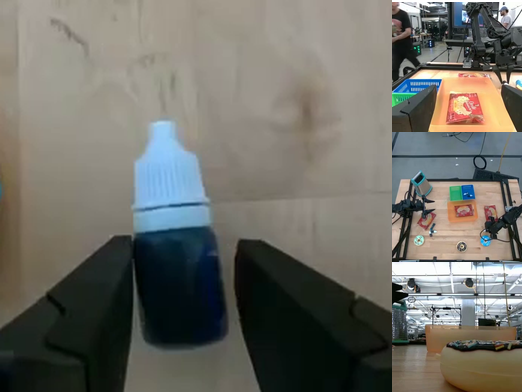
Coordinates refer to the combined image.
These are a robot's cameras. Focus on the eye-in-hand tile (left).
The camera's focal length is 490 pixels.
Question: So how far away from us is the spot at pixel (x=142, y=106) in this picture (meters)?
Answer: 0.120 m

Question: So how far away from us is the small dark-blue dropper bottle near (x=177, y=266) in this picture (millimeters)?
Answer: 98 mm

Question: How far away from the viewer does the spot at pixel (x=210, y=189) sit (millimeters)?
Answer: 118 mm

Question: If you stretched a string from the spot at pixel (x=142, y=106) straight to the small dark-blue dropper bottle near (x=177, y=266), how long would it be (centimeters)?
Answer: 4.3 cm

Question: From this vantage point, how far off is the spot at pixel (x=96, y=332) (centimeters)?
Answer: 6.3 cm

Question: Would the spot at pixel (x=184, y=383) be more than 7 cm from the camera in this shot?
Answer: yes

